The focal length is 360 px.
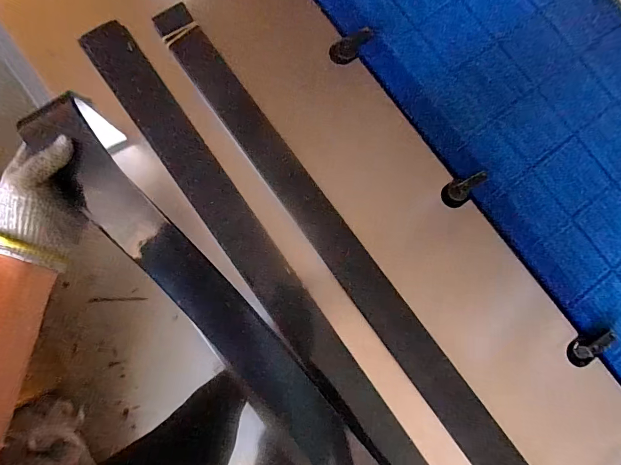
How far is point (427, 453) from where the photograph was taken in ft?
1.667

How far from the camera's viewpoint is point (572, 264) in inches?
22.12

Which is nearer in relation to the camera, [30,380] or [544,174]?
[544,174]

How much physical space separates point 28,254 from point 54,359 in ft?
3.222

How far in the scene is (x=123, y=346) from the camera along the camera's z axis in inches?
45.09

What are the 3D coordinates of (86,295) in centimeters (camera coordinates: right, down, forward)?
(-68.1, 19.1, 110.9)

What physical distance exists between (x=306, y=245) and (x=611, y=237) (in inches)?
18.93

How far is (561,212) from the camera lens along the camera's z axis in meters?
0.568

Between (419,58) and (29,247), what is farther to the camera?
(419,58)

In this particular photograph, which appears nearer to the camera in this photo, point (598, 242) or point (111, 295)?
point (598, 242)

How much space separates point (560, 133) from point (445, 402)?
460 mm

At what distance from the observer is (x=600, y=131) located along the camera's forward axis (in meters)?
0.588

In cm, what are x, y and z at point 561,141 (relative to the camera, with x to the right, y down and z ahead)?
(40.5, -14.6, 58.6)

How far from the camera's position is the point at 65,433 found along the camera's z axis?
1.005 m

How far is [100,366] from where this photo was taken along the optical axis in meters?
1.125

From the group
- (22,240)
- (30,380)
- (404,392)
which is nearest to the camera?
(22,240)

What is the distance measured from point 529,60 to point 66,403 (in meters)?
1.438

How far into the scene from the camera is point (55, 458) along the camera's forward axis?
97.6 cm

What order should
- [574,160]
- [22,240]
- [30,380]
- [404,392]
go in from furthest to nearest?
[30,380] > [574,160] > [404,392] > [22,240]

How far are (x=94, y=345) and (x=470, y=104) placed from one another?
120.4cm

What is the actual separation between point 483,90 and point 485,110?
35 millimetres

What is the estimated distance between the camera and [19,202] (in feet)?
1.044

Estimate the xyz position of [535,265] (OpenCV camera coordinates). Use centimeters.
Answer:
(34.7, 5.1, 56.2)
